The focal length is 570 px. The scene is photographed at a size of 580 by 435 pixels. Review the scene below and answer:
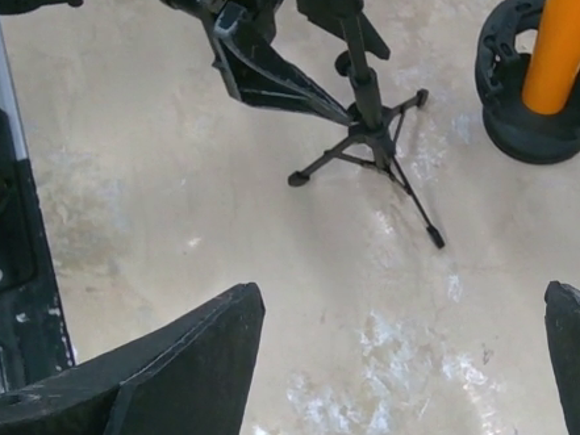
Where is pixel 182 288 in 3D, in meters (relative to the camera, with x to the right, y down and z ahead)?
(-0.097, 0.066, 0.562)

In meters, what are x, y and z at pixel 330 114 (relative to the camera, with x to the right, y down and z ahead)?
(0.030, -0.073, 0.409)

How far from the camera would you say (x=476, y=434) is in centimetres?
45.2

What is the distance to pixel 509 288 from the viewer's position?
0.482 m

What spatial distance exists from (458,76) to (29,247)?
1.476ft

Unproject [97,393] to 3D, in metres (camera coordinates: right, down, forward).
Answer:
(-0.026, 0.024, 0.084)

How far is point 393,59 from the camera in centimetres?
58.4

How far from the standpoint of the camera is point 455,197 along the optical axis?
20.54 inches

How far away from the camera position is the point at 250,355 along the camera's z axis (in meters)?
0.144

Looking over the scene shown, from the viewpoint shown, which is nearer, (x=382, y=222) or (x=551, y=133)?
(x=551, y=133)

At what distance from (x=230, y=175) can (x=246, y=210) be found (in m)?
0.042

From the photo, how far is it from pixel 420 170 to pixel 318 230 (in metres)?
0.113

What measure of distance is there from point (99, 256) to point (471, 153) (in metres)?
0.372

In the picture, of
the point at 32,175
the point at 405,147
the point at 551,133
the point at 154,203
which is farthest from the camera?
the point at 32,175

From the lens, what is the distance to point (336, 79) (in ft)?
1.945

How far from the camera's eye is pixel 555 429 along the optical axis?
43.7 centimetres

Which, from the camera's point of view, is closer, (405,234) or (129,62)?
(405,234)

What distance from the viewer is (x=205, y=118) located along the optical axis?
61.6cm

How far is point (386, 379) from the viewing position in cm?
48.6

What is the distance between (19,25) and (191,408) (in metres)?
0.715

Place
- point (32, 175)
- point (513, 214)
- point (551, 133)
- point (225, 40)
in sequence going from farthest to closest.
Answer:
point (32, 175) > point (513, 214) > point (551, 133) > point (225, 40)

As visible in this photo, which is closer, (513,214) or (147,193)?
(513,214)

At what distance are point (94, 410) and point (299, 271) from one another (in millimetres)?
461
